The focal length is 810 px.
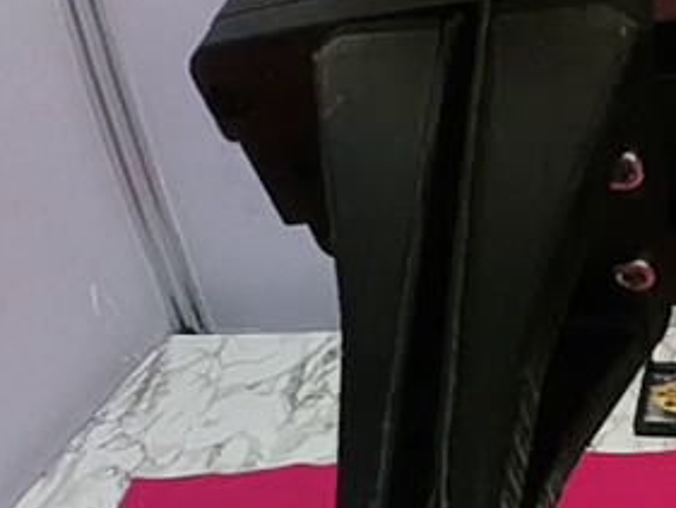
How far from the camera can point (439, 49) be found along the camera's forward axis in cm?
10.8

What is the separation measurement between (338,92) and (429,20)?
0.055ft

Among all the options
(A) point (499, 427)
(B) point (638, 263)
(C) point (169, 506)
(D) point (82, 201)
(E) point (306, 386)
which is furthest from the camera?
(D) point (82, 201)

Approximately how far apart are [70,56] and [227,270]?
0.29m

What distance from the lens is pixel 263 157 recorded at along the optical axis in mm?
142

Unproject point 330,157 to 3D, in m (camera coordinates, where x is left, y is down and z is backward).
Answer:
(0.001, -0.013, -0.107)

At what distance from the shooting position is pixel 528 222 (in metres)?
0.09

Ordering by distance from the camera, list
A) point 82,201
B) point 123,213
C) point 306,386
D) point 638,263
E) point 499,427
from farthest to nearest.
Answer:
point 123,213 → point 82,201 → point 306,386 → point 638,263 → point 499,427

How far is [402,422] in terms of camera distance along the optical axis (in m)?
0.09

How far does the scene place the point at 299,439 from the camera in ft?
2.15

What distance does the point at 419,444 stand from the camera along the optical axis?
3.54 inches

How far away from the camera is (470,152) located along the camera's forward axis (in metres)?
0.10

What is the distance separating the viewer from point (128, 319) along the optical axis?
874 mm

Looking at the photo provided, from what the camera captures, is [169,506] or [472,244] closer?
[472,244]

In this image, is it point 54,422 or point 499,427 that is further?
point 54,422

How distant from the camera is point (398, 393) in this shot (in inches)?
3.56

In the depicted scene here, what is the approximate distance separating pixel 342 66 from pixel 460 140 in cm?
2.0

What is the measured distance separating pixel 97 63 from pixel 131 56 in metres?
0.04

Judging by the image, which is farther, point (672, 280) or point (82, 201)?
point (82, 201)

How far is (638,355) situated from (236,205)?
76.3cm

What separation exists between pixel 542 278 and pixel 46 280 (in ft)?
2.48

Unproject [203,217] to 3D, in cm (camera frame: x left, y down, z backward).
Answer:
(14.9, -4.1, -89.5)

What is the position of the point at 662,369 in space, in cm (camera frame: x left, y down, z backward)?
(-25.2, 8.7, -59.0)
